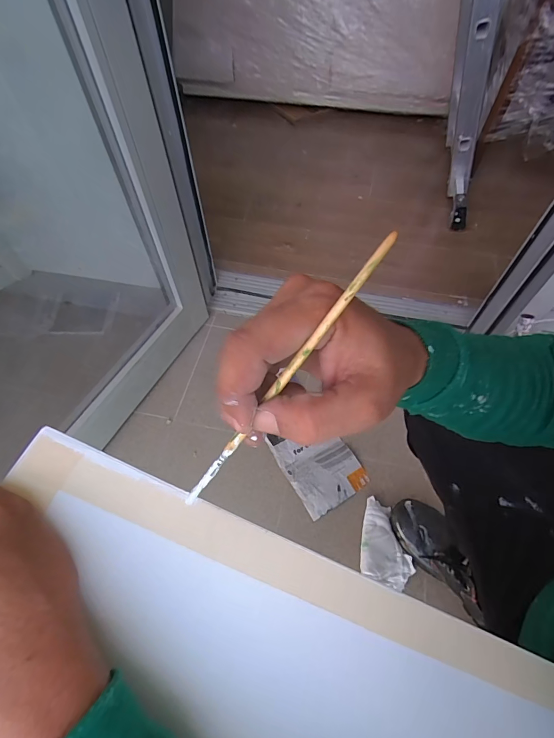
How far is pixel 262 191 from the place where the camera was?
1290 mm

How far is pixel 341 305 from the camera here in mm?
163

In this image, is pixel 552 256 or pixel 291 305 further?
pixel 552 256

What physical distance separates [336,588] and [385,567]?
0.570m

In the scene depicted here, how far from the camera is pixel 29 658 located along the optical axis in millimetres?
132

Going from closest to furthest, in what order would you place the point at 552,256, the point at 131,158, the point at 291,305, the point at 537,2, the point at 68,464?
the point at 291,305 < the point at 68,464 < the point at 131,158 < the point at 552,256 < the point at 537,2

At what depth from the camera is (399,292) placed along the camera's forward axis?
3.480ft

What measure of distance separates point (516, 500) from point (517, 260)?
0.569m

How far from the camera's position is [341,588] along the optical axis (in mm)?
219

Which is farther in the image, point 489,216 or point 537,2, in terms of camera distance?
point 489,216

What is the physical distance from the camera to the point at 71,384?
96.9cm

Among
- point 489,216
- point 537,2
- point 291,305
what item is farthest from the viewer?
point 489,216

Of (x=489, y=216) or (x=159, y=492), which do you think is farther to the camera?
(x=489, y=216)

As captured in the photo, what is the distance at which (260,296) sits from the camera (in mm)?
1078

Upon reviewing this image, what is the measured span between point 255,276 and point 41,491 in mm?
970

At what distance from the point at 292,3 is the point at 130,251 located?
127.5cm

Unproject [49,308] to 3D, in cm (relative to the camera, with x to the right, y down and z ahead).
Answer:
(-71.1, -18.9, 113.5)

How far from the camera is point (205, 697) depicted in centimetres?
17.8

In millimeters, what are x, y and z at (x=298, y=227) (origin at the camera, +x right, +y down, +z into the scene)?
(70, -463, 1189)

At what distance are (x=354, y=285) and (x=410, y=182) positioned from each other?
1393mm

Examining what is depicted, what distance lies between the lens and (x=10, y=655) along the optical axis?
13.0 centimetres

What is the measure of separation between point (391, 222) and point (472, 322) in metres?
0.479

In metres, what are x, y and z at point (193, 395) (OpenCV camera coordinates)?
(-0.217, 0.069, 0.943)
